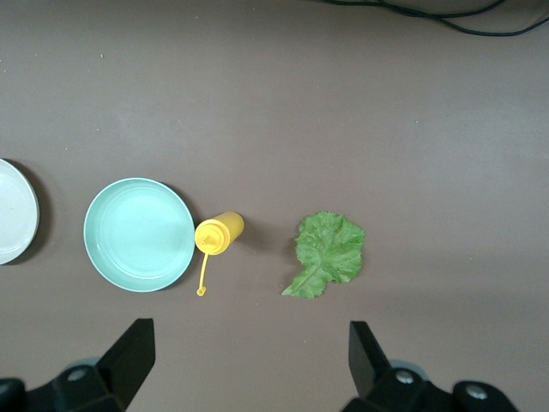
Input: depth of pixel (x=473, y=251)
Answer in a sentence.
Output: Relative to the camera, pixel (x=473, y=251) sits at a depth of 549 mm.
Input: how far away is pixel (x=259, y=233) from the camera in this shot
Answer in a sentence.
Output: Pixel (x=259, y=233) is at a depth of 574 mm.
Input: Estimate depth: pixel (x=81, y=109). Answer in a sentence.
Output: Seen from the camera, pixel (x=81, y=109) lies at a depth of 579 mm.
Input: I want to know how far pixel (x=47, y=274) is from the camera. Answer in a sentence.
Output: Looking through the camera, pixel (x=47, y=274) is about 611 mm away.
Input: Let me know the depth of pixel (x=317, y=350). Answer in a sentence.
Output: The z-distance from the camera to pixel (x=317, y=350) is 585 mm.
Input: What's the depth to pixel (x=379, y=268)? Answer in a sentence.
Output: The depth at pixel (x=379, y=268) is 564 mm.
